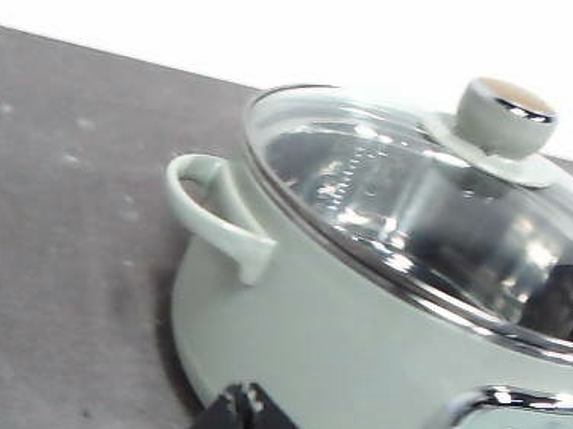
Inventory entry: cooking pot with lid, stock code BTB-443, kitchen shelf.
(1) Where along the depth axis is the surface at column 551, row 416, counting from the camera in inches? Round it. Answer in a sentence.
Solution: The camera is 10 in from the surface at column 551, row 416.
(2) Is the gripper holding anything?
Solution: No, the gripper doesn't appear to be holding anything.
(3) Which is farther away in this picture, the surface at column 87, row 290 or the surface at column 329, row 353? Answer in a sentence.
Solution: The surface at column 87, row 290 is further.
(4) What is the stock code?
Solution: The stock code is BTB-443.
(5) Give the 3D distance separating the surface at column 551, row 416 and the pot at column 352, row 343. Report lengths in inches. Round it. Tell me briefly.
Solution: Roughly 3 in.
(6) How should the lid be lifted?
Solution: Grip the top knob and lift gently.
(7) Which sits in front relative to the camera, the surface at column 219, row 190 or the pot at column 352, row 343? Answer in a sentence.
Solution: I'd say the pot at column 352, row 343.
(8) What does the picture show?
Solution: A pale green pot with a clear, metal-rimmed lid sits on a grey surface, with a dark gripper tip at the bottom edge.
